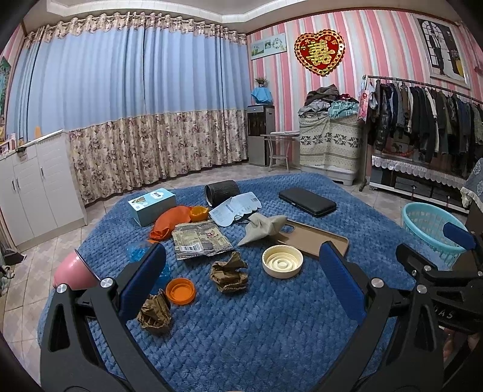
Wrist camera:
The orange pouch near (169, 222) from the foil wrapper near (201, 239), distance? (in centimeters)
Around 9.6 centimeters.
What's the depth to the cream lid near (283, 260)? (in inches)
Around 10.6 inches.
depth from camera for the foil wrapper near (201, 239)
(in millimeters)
Around 316 millimeters.
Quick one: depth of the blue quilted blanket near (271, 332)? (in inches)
Around 6.3 inches.
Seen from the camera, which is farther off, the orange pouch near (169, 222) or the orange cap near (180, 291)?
The orange pouch.
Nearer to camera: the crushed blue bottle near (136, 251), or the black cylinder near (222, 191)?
The crushed blue bottle.
